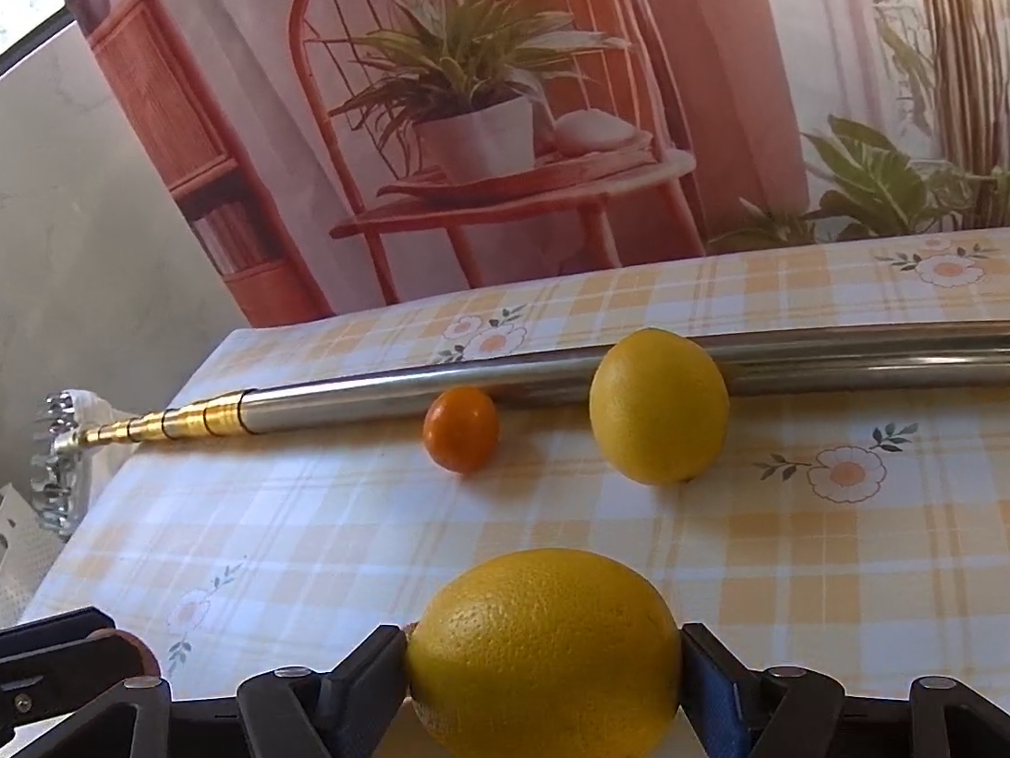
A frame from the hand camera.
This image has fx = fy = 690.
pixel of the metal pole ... (988, 360)
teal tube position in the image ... no teal tube in this image
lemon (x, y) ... (541, 665)
